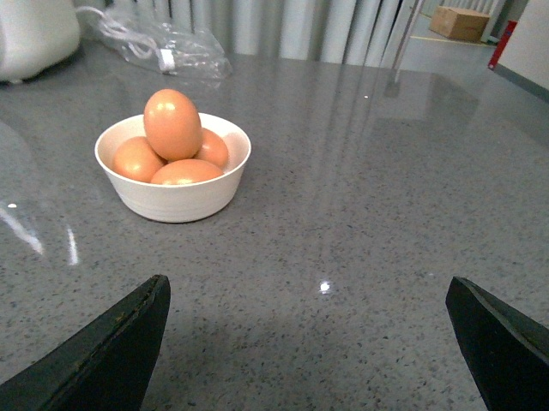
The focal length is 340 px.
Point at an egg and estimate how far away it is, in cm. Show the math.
Position in the image: (172, 124)
Edge pixels: (165, 89), (179, 159)
Span in pixels = sqrt((179 - 165)^2 + (159 - 89)^2) = 71 px
Physical span ≈ 5.3 cm
Distance from the camera = focal length * physical span / span in pixels = 340 * 5.3 / 71 = 25.4 cm
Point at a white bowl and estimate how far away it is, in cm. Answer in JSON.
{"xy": [191, 201], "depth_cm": 24.5}
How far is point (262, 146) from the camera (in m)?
0.381
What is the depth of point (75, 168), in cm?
30.9
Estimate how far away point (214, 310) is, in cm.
21.3
